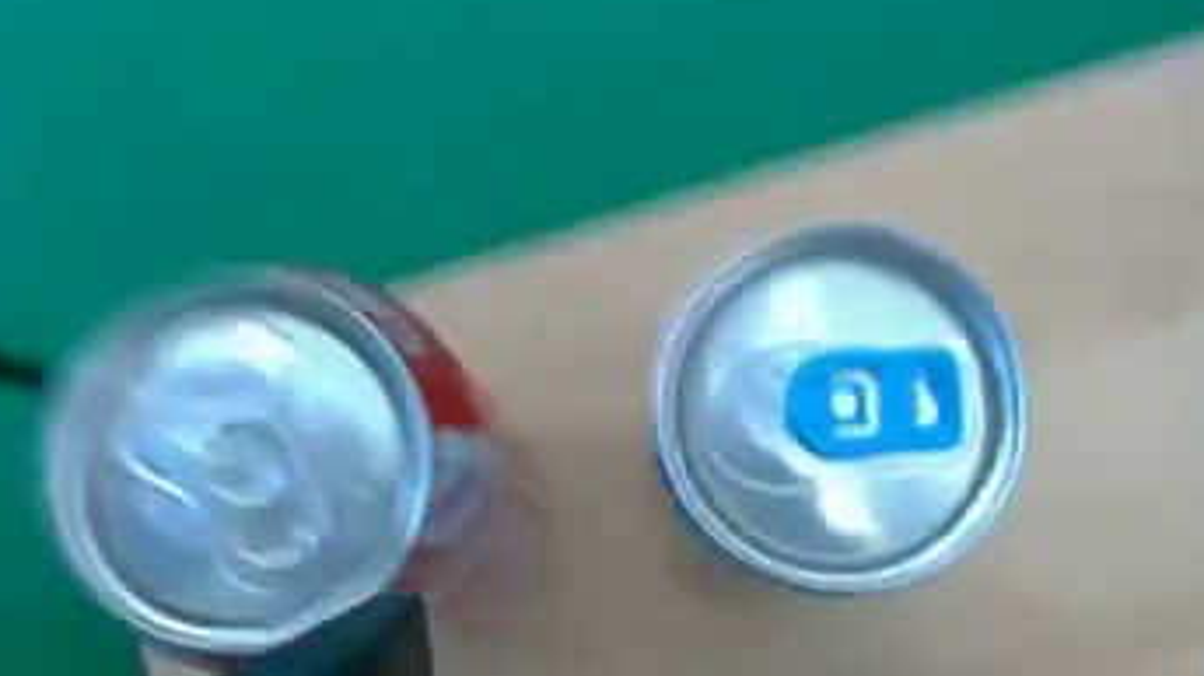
**Judging by the image, how wide do you think the blue can at (841,411) is? In centimeters, please. Roughly is fine.**
5

**i need the depth for the red cola can at (243,474)
In centimeters, please. Roughly is fine.**
16

**What depth would a depth sensor at the camera report for the blue can at (841,411)? In centimeters, please. Roughly is fine.**
16

